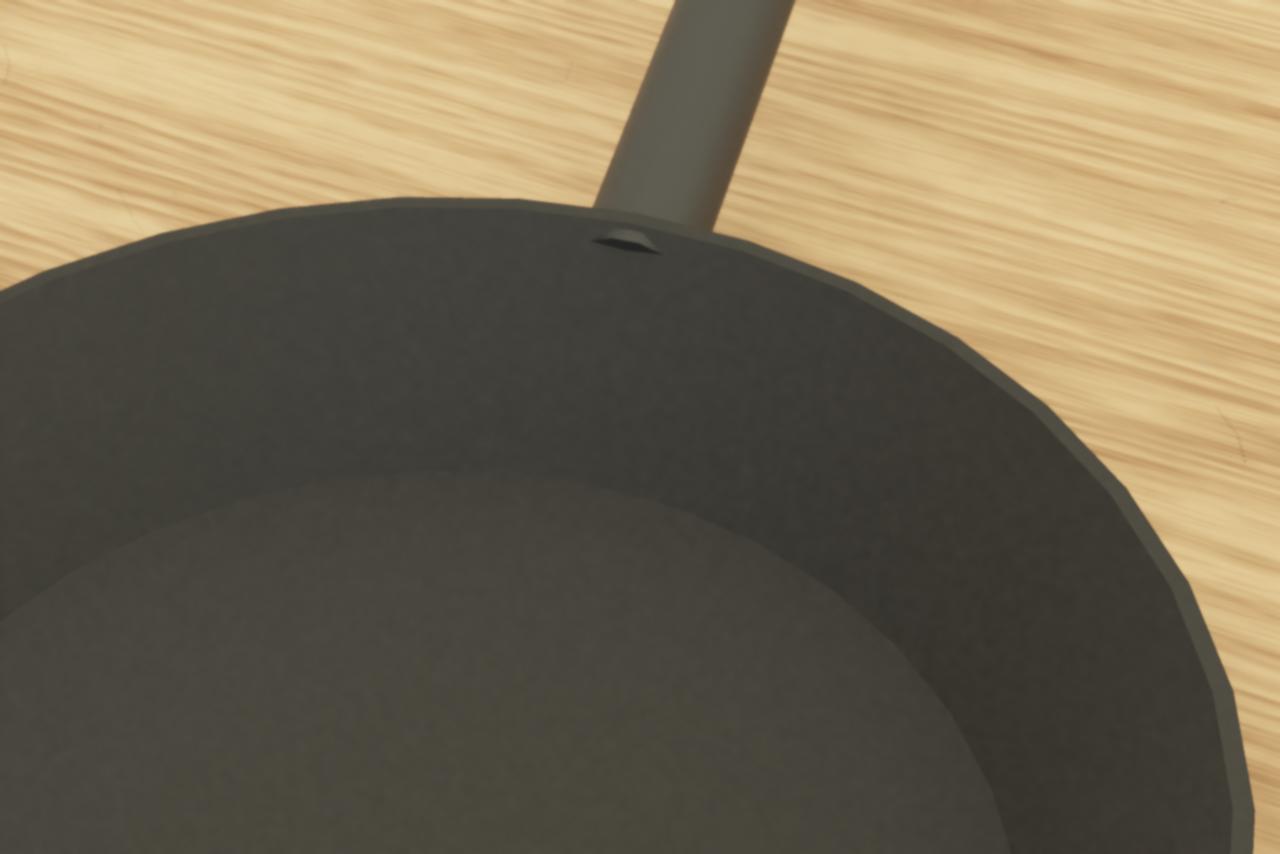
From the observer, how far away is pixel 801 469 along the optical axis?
16.59 inches

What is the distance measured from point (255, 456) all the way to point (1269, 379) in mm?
188

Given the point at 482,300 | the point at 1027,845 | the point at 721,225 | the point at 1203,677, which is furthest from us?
the point at 721,225

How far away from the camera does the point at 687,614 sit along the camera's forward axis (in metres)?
0.416

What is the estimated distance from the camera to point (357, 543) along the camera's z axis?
0.429m

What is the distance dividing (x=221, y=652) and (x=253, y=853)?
0.042 meters

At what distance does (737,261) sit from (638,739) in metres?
0.084

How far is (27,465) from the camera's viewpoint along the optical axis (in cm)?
41.9

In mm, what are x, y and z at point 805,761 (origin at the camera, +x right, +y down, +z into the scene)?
(26, 53, 393)

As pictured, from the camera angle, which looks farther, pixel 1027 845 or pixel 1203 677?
pixel 1027 845

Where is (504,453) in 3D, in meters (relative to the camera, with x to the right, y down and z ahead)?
(-0.024, 0.005, 0.440)

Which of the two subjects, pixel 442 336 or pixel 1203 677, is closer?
pixel 1203 677

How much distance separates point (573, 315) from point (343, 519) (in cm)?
5.4

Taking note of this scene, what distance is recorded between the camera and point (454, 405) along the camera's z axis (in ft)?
1.438

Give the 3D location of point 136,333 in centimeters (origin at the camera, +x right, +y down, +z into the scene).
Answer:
(-8.7, -1.6, 42.5)

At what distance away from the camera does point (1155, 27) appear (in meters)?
0.544

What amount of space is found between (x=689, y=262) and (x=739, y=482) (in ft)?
0.128

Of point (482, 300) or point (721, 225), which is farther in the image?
point (721, 225)

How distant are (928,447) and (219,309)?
12.5cm

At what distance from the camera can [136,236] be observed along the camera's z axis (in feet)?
1.628

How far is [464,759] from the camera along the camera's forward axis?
1.294 ft

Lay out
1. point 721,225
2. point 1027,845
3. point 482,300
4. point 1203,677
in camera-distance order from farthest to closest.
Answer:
point 721,225
point 482,300
point 1027,845
point 1203,677

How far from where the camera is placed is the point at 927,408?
40.6 cm
